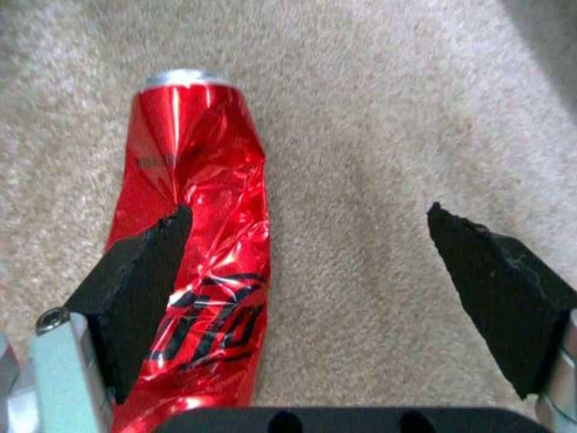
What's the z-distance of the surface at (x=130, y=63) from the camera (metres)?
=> I'd say 0.186 metres.
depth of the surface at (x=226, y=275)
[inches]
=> The surface at (x=226, y=275) sits about 5.5 inches away.
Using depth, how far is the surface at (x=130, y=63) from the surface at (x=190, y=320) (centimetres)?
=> Close to 13.4 centimetres.
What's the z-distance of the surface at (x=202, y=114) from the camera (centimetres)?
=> It's roughly 14.4 centimetres from the lens.
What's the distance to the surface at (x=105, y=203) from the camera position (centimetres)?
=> The surface at (x=105, y=203) sits about 16.3 centimetres away.
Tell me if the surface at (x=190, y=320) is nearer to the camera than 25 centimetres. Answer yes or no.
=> Yes.
